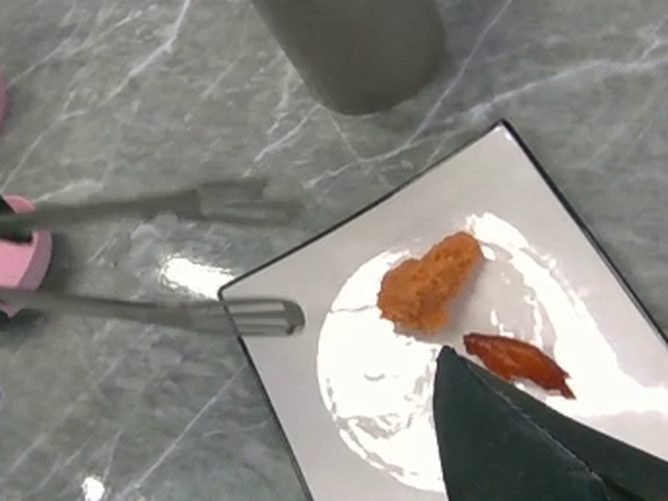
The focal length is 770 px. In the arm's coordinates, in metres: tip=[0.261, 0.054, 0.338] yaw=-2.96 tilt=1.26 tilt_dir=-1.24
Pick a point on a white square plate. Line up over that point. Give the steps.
White square plate: pixel (350, 383)
Spot straight below the gripper: (476, 488)
Gap right in the picture: about -0.067 m
Gap up in the picture: about 0.063 m
Picture right, in the arm's axes = (cos(yaw), sin(yaw)) = (cos(-2.96), sin(-2.96)) = (-0.984, -0.181)
Picture up, in the arm's axes = (-sin(yaw), cos(yaw)) = (0.181, -0.984)
Move = gap right * picture right + gap up * picture up = -0.067 * (-0.984, -0.181) + 0.063 * (0.181, -0.984) = (0.077, -0.050) m
Goal = tip + move = (0.261, 0.054) + (0.077, -0.050) = (0.338, 0.004) m
Length of the move = sqrt(0.077^2 + (-0.050)^2) = 0.092 m
Lined up already (within 0.02 m)? 0.092 >= 0.02, so no
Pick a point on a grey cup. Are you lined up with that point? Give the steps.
Grey cup: pixel (354, 39)
Spot straight below the gripper: (476, 488)
Gap right in the picture: about -0.032 m
Gap up in the picture: about 0.252 m
Picture right, in the arm's axes = (cos(yaw), sin(yaw)) = (cos(-2.96), sin(-2.96)) = (-0.984, -0.181)
Picture up, in the arm's axes = (-sin(yaw), cos(yaw)) = (0.181, -0.984)
Move = gap right * picture right + gap up * picture up = -0.032 * (-0.984, -0.181) + 0.252 * (0.181, -0.984) = (0.077, -0.242) m
Goal = tip + move = (0.261, 0.054) + (0.077, -0.242) = (0.338, -0.188) m
Length of the move = sqrt(0.077^2 + (-0.242)^2) = 0.254 m
Lined up (within 0.02 m)? 0.254 >= 0.02, so no
